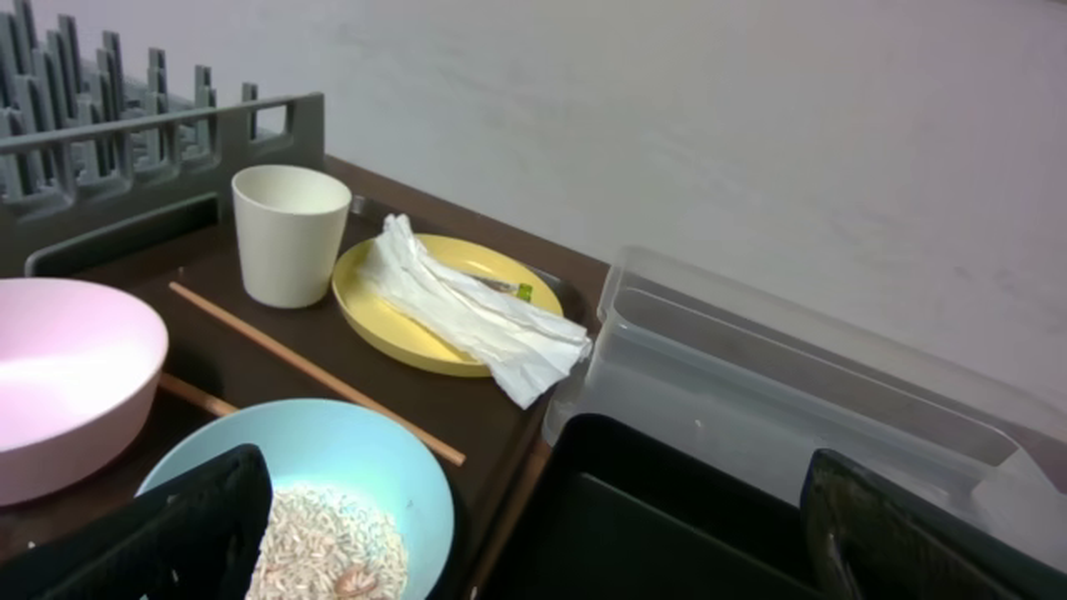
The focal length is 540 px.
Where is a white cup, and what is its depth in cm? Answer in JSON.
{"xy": [302, 230], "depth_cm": 35.0}
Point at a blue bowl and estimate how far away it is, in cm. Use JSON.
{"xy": [330, 444], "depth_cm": 26.7}
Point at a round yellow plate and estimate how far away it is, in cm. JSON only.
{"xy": [390, 332], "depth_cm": 39.8}
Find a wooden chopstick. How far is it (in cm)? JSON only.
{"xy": [205, 305], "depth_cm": 36.5}
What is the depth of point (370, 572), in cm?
23.9
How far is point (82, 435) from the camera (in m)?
0.223
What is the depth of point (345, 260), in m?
0.437
